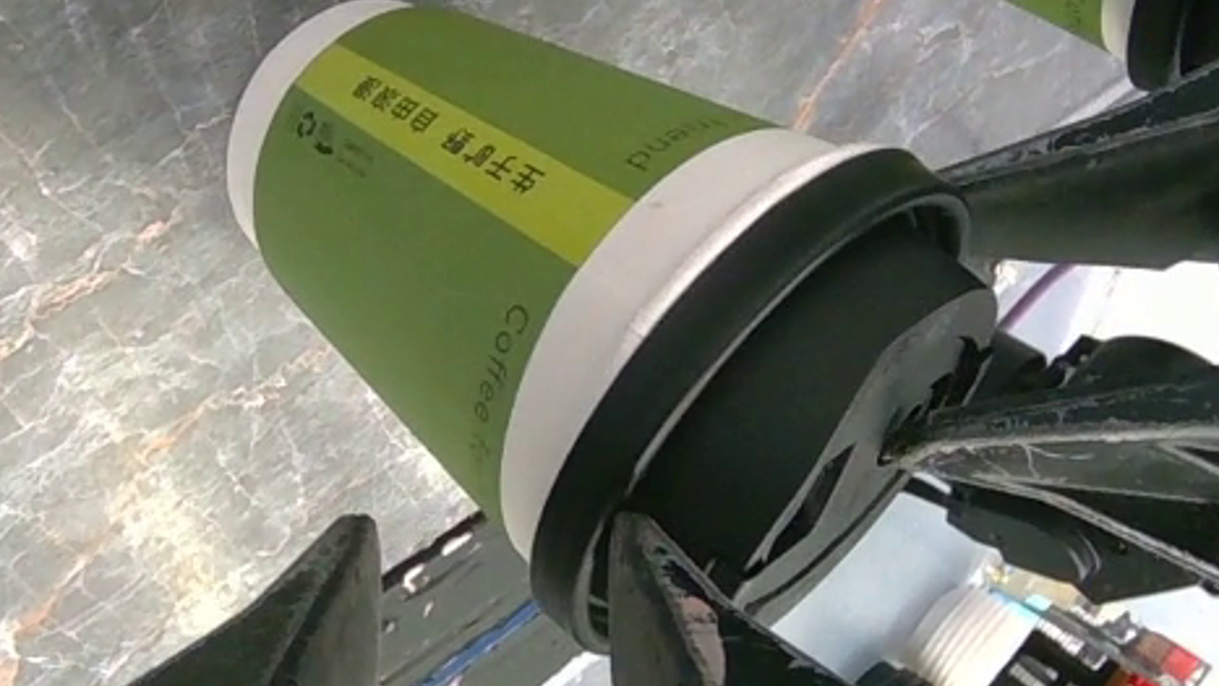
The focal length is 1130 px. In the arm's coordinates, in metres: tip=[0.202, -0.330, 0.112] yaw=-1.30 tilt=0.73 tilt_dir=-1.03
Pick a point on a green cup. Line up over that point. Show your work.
Green cup: at (489, 191)
Spot straight below the gripper: (121, 217)
Gap right in the picture ≈ 0.027 m
Gap up in the picture ≈ 0.027 m
Picture right, in the arm's axes = (cos(yaw), sin(yaw)) = (cos(-1.30), sin(-1.30)) = (0.267, -0.964)
Picture up, in the arm's axes = (-sin(yaw), cos(yaw)) = (0.964, 0.267)
Move = gap right * picture right + gap up * picture up = 0.027 * (0.267, -0.964) + 0.027 * (0.964, 0.267) = (0.033, -0.019) m
Target = tip + move = (0.202, -0.330) + (0.033, -0.019) = (0.235, -0.349) m
Distance to move = sqrt(0.033^2 + (-0.019)^2) = 0.038 m
Lined up before the move (within 0.02 m)? 0.038 >= 0.02, so no
